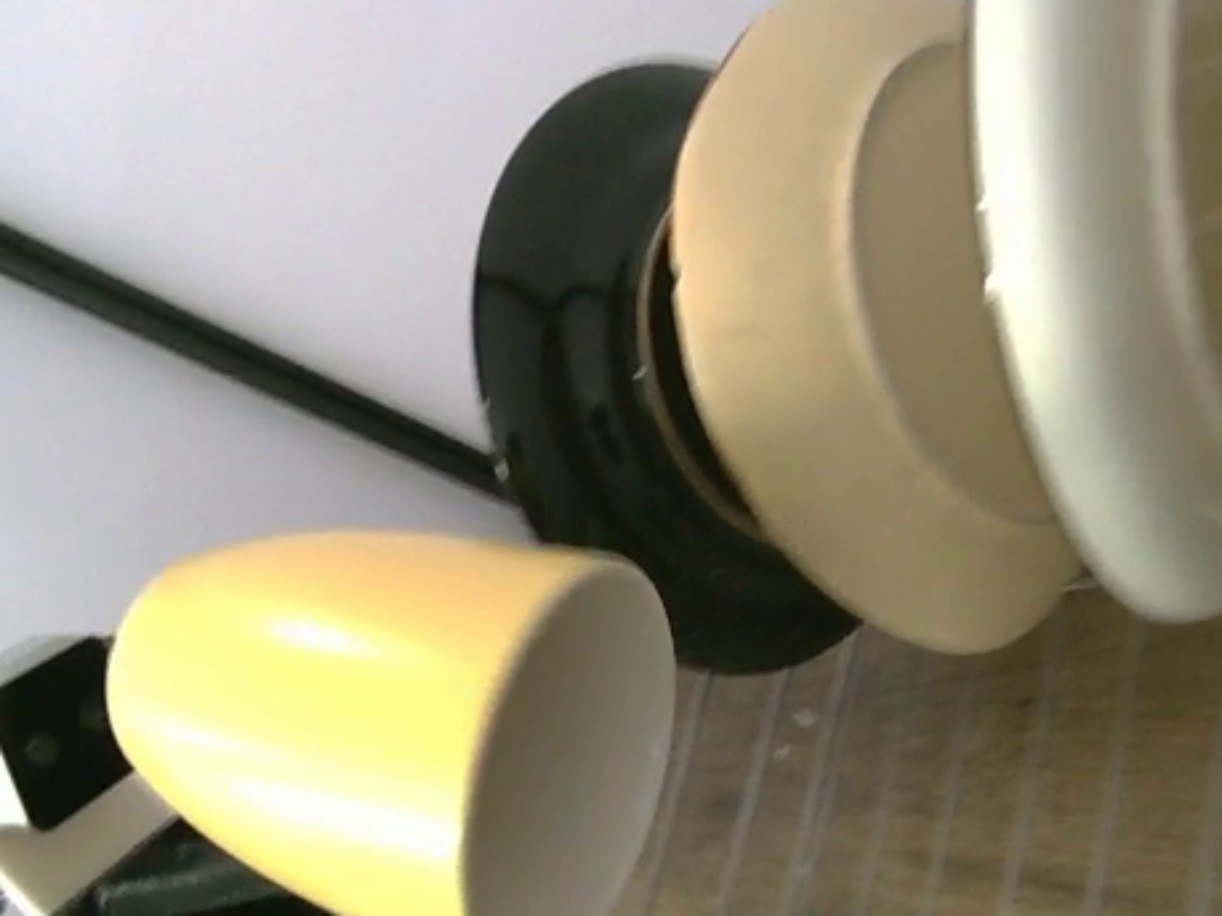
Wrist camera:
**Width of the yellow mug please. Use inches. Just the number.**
2.8

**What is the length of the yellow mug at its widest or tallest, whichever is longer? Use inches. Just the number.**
4.5

